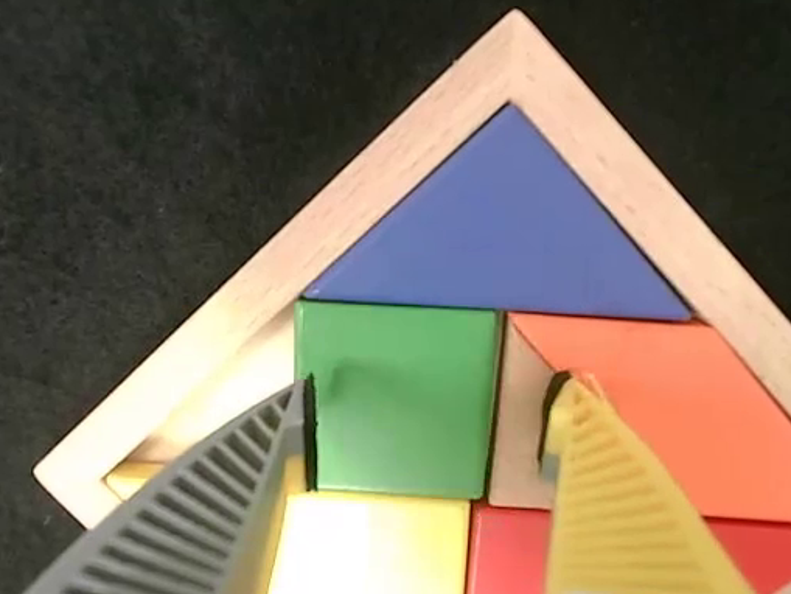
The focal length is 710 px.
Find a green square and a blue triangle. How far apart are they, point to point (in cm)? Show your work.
Green square: at (404, 375), depth ≈ 12.3 cm
Blue triangle: at (501, 230), depth ≈ 11.7 cm
Difference across the image ≈ 2.9 cm
Depth difference = 12.3 - 11.7 = 0.6 cm
Straight-line distance = sqrt(difference across the image^2 + depth difference^2) = sqrt(2.9^2 + 0.6^2) = 3.0 cm
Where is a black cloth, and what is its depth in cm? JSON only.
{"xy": [111, 109], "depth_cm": 12.1}
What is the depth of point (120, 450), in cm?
13.3
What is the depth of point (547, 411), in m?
0.117
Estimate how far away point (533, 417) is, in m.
0.125
